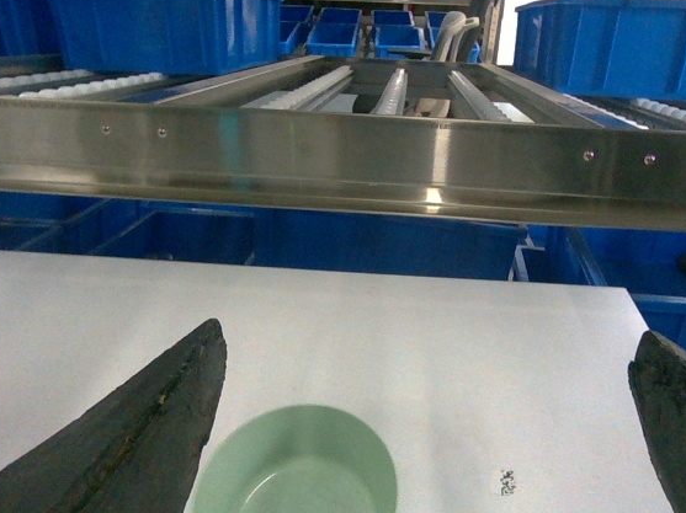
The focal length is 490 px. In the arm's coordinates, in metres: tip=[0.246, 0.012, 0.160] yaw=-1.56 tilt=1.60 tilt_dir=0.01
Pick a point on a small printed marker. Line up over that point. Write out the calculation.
Small printed marker: pixel (508, 484)
Going straight down, the gripper lands: below the picture
Gap right in the picture ≈ 0.079 m
Gap up in the picture ≈ 0.139 m
Picture right, in the arm's axes = (cos(yaw), sin(yaw)) = (cos(-1.56), sin(-1.56)) = (0.011, -1.000)
Picture up, in the arm's axes = (-sin(yaw), cos(yaw)) = (1.000, 0.011)
Move = gap right × picture right + gap up × picture up = 0.079 × (0.011, -1.000) + 0.139 × (1.000, 0.011) = (0.140, -0.077) m
New position = tip + move = (0.246, 0.012) + (0.140, -0.077) = (0.386, -0.065) m
Length of the move = √(0.140² + (-0.077)²) = 0.160 m
Lined up before moving (within 0.02 m)? 0.160 ≥ 0.02, so no
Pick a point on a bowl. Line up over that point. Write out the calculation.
Bowl: pixel (294, 464)
Going straight down, the gripper lands: below the picture
Gap right in the picture ≈ -0.070 m
Gap up in the picture ≈ 0.145 m
Picture right, in the arm's axes = (cos(yaw), sin(yaw)) = (cos(-1.56), sin(-1.56)) = (0.011, -1.000)
Picture up, in the arm's axes = (-sin(yaw), cos(yaw)) = (1.000, 0.011)
Move = gap right × picture right + gap up × picture up = -0.070 × (0.011, -1.000) + 0.145 × (1.000, 0.011) = (0.144, 0.072) m
New position = tip + move = (0.246, 0.012) + (0.144, 0.072) = (0.390, 0.084) m
Length of the move = √(0.144² + 0.072²) = 0.161 m
Lined up before moving (within 0.02 m)? 0.161 ≥ 0.02, so no
